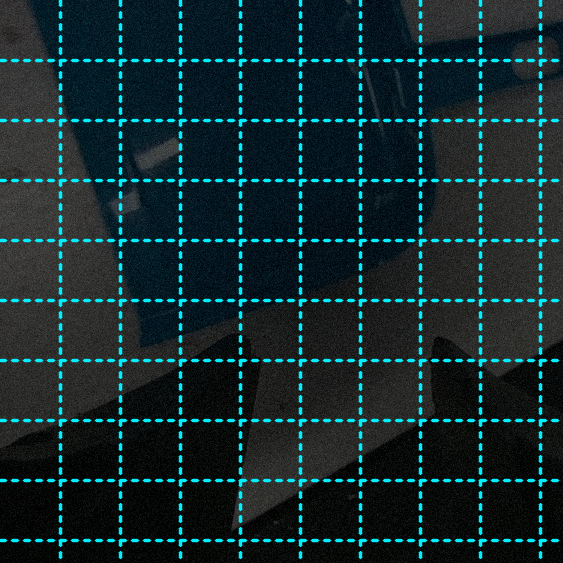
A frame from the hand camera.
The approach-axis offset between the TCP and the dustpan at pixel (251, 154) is 7.0 cm.
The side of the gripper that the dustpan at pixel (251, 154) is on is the left.
